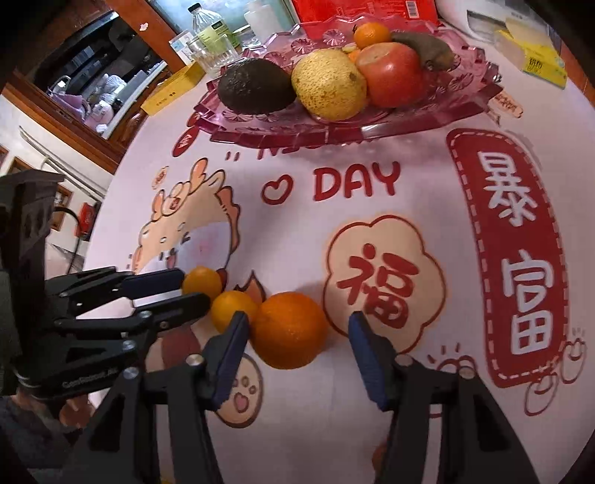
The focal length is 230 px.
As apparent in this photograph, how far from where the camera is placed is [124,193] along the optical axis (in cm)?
32.7

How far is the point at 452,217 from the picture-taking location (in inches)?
5.07

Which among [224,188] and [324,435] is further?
[224,188]

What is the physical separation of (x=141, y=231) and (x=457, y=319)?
0.348 metres

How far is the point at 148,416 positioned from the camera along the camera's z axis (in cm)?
4.8

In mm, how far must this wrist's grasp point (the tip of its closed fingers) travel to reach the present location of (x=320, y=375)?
41

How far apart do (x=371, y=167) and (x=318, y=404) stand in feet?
0.574

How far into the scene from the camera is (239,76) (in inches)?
5.49

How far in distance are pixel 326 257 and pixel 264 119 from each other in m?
0.138

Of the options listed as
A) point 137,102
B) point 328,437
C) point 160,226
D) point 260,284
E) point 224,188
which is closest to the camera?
point 328,437

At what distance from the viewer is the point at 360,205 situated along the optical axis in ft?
0.511

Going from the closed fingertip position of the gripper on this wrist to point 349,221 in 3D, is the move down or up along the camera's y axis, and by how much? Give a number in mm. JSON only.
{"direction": "up", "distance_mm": 61}

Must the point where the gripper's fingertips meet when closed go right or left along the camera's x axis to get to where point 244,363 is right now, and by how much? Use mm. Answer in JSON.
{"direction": "left", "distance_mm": 40}

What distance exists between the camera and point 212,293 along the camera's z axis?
15.5 centimetres

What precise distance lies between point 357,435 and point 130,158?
0.613 meters

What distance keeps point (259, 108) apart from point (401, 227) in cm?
14.9

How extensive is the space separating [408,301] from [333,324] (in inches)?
1.94

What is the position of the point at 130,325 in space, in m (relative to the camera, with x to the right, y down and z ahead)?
(-0.090, 0.037, 0.093)

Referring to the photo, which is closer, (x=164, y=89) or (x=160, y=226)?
(x=160, y=226)

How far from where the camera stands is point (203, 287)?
0.502 feet

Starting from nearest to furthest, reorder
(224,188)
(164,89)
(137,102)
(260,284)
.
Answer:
(260,284), (224,188), (164,89), (137,102)

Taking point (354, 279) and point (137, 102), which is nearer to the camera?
point (354, 279)

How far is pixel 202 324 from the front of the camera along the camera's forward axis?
172 millimetres

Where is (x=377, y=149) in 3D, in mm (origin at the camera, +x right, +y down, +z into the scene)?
(65, -88, 164)

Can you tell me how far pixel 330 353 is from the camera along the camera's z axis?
5.22 inches

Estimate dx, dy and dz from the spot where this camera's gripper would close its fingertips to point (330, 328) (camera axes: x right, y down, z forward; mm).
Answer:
(19, 9, 8)

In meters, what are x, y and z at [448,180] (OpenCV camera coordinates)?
(0.112, -0.057, 0.136)
